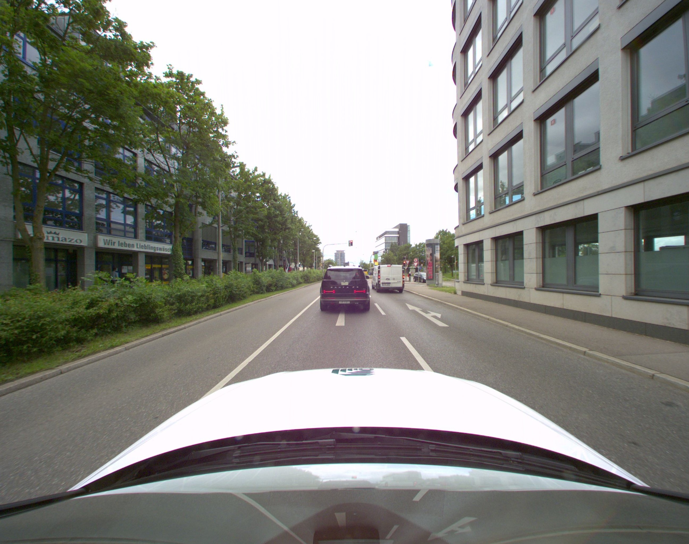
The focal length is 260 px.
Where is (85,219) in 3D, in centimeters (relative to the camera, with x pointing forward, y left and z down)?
(1504, 1541, -293)

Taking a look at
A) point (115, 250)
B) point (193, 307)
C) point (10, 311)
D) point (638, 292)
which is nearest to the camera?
point (10, 311)

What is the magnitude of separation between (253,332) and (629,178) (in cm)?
939

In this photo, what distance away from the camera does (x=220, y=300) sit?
10751 mm

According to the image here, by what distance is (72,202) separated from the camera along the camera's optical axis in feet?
50.4

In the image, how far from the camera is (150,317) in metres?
7.30

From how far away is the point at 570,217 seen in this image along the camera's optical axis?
7.18 m

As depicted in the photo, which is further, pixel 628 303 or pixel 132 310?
pixel 132 310

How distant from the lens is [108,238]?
53.3 feet

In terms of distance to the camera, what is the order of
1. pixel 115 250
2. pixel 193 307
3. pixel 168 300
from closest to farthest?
pixel 168 300, pixel 193 307, pixel 115 250

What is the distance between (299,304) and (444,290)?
33.4 feet

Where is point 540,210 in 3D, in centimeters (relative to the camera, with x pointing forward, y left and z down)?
(830, -616, -190)

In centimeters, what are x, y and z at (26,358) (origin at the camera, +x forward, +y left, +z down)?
(441, 552, 149)

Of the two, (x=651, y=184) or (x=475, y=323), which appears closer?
(x=651, y=184)

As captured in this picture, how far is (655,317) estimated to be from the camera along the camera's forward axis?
5216 mm

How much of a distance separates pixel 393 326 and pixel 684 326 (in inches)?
216

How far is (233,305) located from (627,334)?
12.5 metres

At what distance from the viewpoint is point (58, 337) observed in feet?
15.1

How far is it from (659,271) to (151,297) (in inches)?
471

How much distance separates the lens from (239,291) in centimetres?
1252

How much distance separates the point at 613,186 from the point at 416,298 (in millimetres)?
8847

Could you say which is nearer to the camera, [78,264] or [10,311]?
[10,311]

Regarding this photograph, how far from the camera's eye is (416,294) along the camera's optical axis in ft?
52.3
